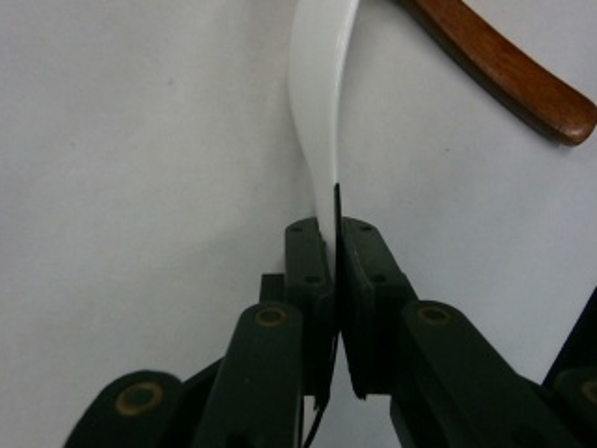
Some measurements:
Prompt: Figure out whether the spot at <56, 172> or the spot at <489, 140> is nearer the camera.
Response: The spot at <56, 172>, I think.

Prompt: How far back from the lens is the spot at <560, 308>? [meters]
Response: Close to 0.129 metres.

Prompt: How long would a straight line from the spot at <269, 98> to the spot at <560, 308> be? [meters]
Response: That's roughly 0.112 metres.

Prompt: What's the camera's distance to the spot at <278, 109>? [meters]
Response: I'd estimate 0.113 metres.

